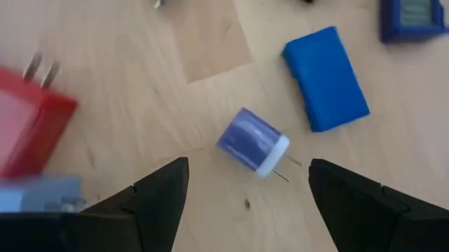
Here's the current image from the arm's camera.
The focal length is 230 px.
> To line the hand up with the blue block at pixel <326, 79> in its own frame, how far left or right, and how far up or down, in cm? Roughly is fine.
The gripper should go 5 cm to the right and 3 cm up.
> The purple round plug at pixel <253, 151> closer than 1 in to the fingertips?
yes
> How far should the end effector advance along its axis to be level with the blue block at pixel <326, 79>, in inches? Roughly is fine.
2 in.
